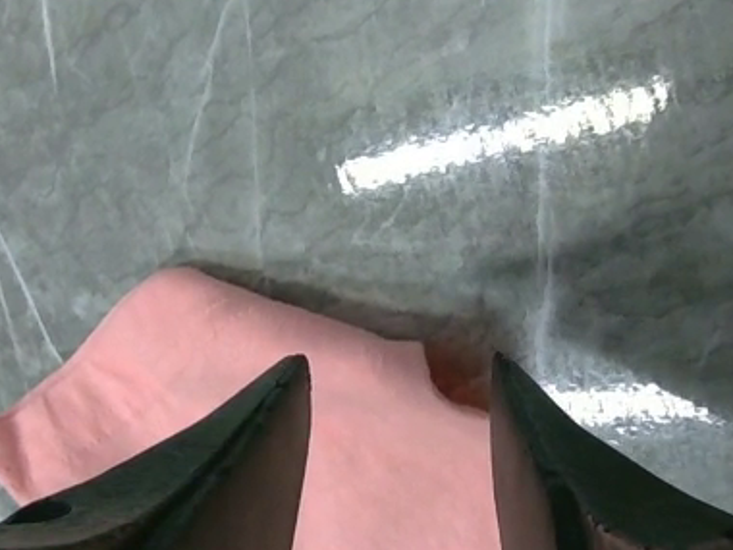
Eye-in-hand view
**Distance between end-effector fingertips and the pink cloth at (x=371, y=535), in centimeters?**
7.7 centimeters

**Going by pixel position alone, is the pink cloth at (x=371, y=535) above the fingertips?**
no

